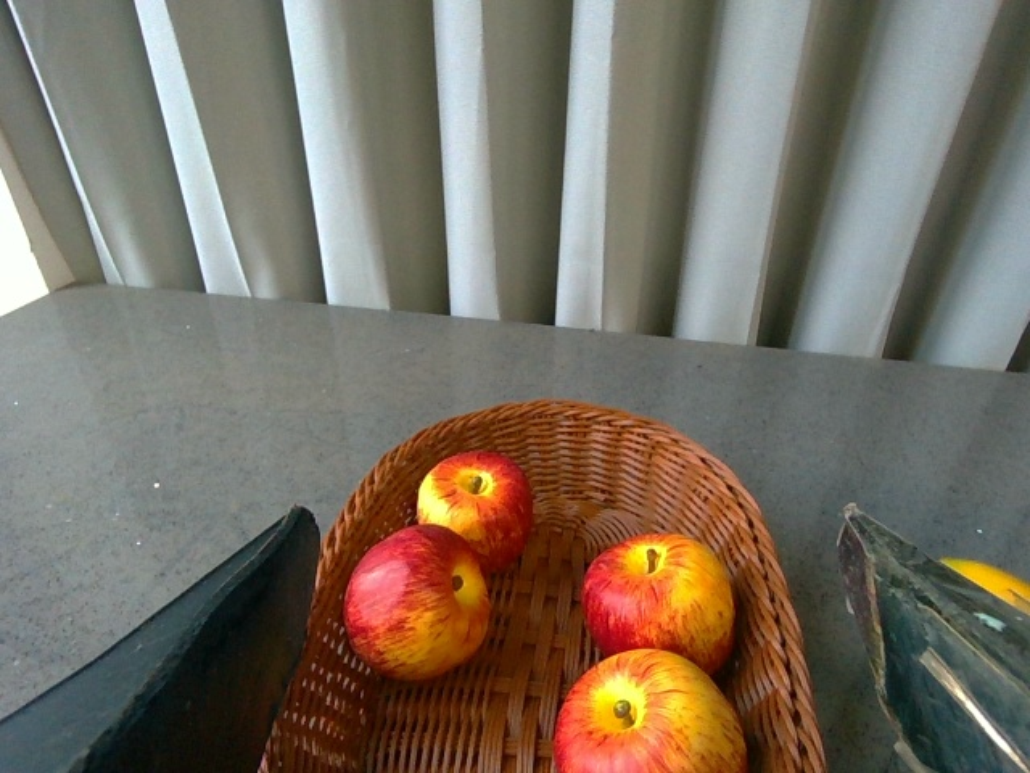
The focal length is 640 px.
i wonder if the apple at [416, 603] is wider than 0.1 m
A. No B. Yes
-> A. No
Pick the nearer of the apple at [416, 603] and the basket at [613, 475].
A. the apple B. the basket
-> A. the apple
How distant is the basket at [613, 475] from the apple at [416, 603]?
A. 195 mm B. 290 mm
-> A. 195 mm
